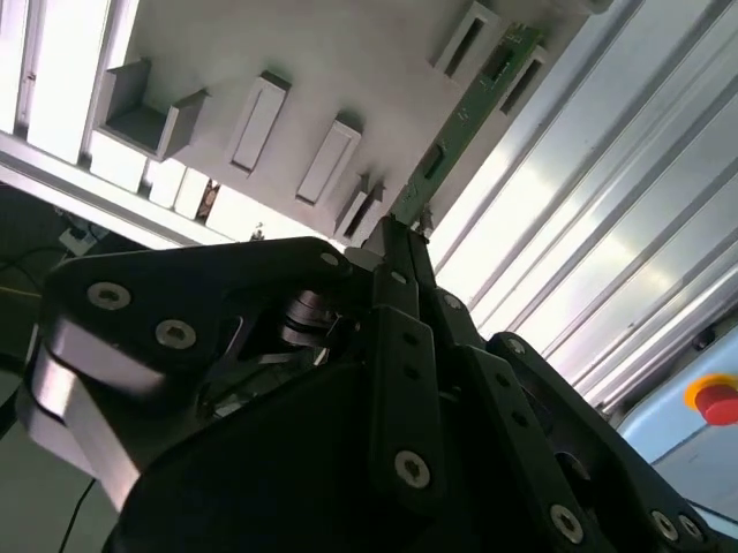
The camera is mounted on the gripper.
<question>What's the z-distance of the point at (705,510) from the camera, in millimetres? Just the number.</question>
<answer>413</answer>
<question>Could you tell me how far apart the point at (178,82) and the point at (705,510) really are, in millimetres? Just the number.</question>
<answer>551</answer>
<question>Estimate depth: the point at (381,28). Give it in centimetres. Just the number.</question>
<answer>23.9</answer>
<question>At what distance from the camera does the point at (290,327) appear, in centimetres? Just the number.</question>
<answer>11.2</answer>
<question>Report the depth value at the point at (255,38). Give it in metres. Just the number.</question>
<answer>0.244</answer>
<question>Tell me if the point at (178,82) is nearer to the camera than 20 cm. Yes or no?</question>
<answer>no</answer>
